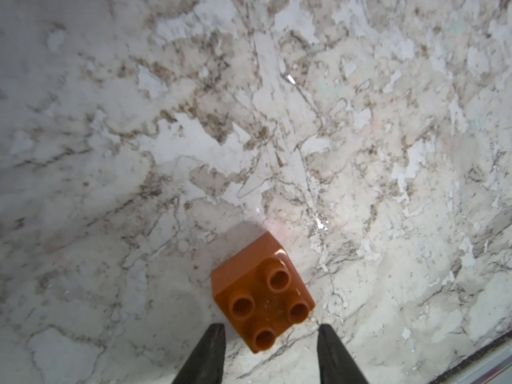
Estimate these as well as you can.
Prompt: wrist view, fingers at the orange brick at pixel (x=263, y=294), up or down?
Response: That's a move up.

